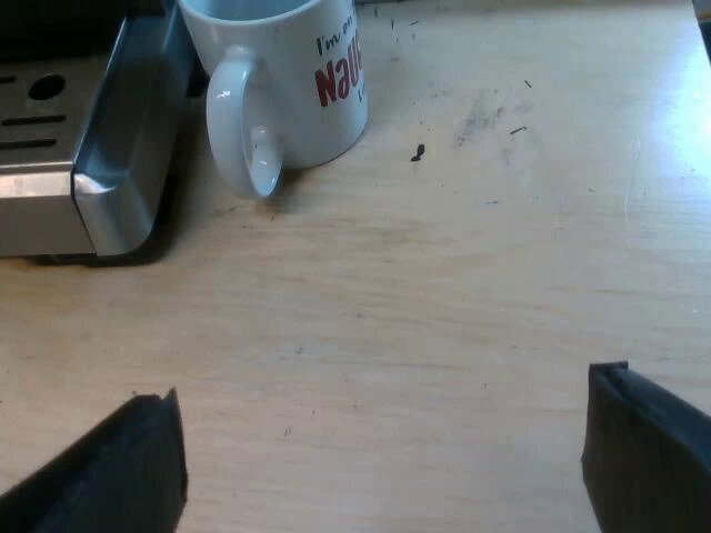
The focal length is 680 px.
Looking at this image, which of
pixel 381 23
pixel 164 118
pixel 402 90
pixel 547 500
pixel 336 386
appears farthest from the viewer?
pixel 381 23

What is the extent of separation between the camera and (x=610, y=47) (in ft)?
1.315

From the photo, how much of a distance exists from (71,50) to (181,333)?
0.539ft

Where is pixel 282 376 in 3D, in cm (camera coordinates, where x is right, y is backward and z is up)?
(-3.8, -30.8, -4.5)

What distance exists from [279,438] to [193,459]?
37mm

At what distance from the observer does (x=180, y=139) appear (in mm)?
398

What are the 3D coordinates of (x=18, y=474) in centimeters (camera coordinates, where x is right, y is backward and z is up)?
(-15.1, -29.8, -8.5)

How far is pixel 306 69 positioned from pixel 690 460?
278 mm

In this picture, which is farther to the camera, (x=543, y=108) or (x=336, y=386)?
(x=543, y=108)

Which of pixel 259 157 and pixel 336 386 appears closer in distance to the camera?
pixel 336 386

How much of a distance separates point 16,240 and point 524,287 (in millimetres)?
249

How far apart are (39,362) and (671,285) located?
29.8 centimetres

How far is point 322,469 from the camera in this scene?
0.931 feet

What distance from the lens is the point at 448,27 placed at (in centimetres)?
42.6

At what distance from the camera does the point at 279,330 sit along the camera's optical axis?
0.322 metres

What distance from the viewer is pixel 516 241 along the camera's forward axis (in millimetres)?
334

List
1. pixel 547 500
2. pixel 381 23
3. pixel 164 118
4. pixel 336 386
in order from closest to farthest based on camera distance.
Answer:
pixel 547 500, pixel 336 386, pixel 164 118, pixel 381 23

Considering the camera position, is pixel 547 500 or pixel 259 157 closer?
pixel 547 500

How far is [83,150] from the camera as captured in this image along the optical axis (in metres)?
0.317

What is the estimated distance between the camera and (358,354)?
0.310 meters

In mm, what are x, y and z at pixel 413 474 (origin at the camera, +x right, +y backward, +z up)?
(20, -278, -80)

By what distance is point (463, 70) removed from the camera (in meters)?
0.404

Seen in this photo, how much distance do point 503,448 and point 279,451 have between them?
3.71 inches
